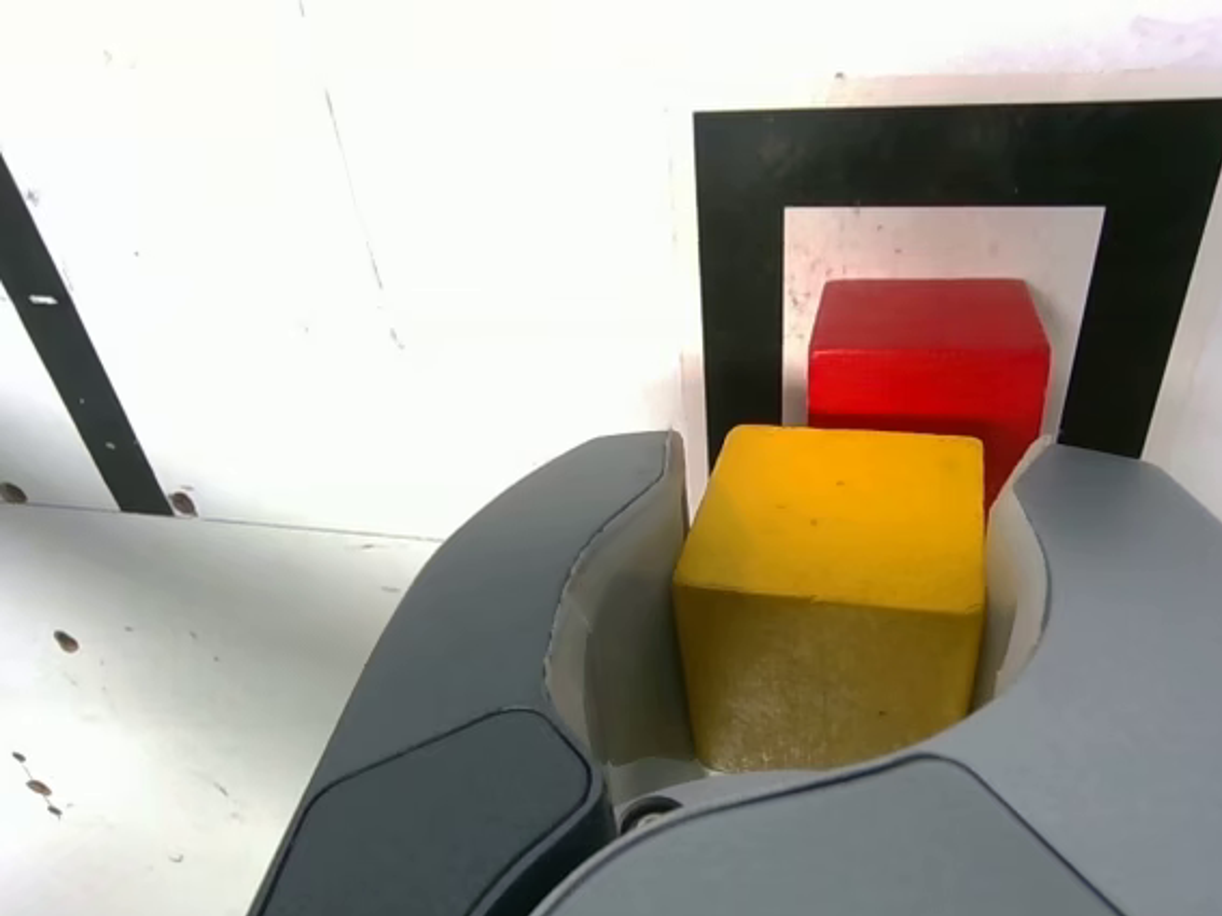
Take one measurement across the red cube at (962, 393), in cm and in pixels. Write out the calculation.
Actual size ≈ 4.0 cm
Edge pixels: (809, 393), (1048, 393)
Apparent size = 1048 − 809 = 239 px
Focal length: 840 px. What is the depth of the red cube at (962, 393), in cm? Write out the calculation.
Depth = focal length × actual size ÷ apparent size = 840 × 4.0 ÷ 239 = 14.1 cm
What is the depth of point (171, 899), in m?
0.411
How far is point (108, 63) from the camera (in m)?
0.184
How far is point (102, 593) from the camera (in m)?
0.287
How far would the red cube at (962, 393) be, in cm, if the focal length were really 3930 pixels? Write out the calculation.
Depth = focal length × actual size ÷ apparent size = 3930 × 4.0 ÷ 239 = 65.8 cm
